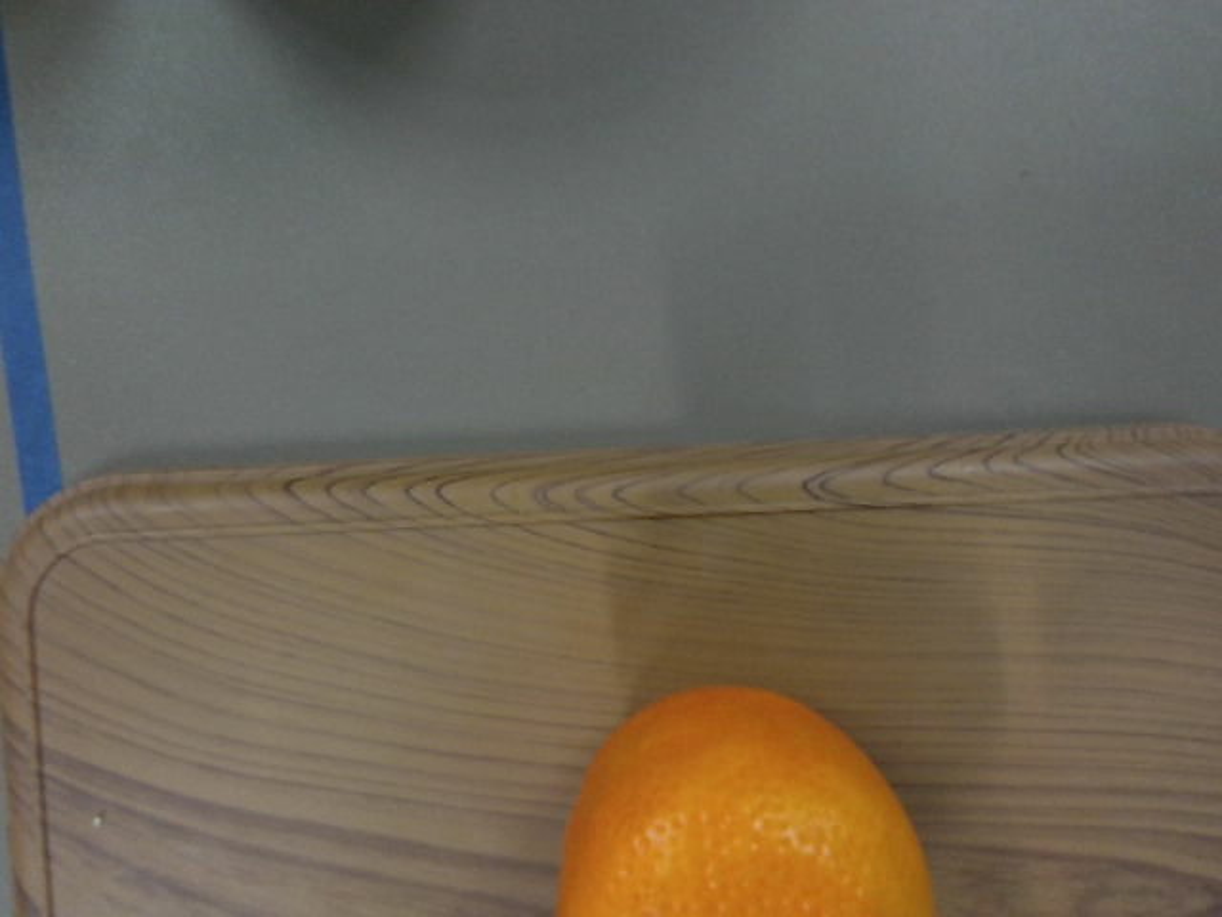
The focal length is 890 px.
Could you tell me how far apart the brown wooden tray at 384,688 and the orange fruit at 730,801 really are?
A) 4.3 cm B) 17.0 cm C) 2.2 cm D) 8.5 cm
D) 8.5 cm
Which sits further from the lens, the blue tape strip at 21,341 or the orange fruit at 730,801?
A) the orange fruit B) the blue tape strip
B) the blue tape strip
